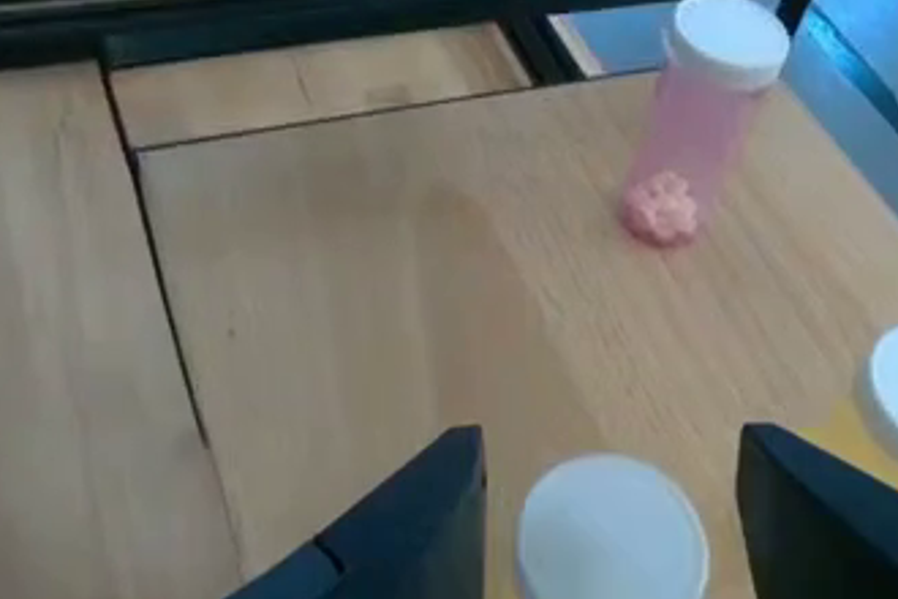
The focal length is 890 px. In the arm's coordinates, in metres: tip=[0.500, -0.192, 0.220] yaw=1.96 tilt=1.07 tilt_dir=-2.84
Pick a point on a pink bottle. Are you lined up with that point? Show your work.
Pink bottle: at (687, 118)
Where the gripper would land if lowered vertically: (603, 508)
Offset right in the image: about 0.027 m
Offset up in the image: about 0.109 m
Image right, in the arm's axes = (cos(yaw), sin(yaw)) = (cos(1.96), sin(1.96)) = (-0.379, 0.925)
Image up, in the arm's axes = (-sin(yaw), cos(yaw)) = (-0.925, -0.379)
Move = offset right * image right + offset up * image up = 0.027 * (-0.379, 0.925) + 0.109 * (-0.925, -0.379) = (-0.111, -0.016) m
New position = tip + move = (0.500, -0.192) + (-0.111, -0.016) = (0.389, -0.208) m
Distance to move = sqrt((-0.111)^2 + (-0.016)^2) = 0.112 m
Lined up (within 0.02 m)? 0.112 >= 0.02, so no
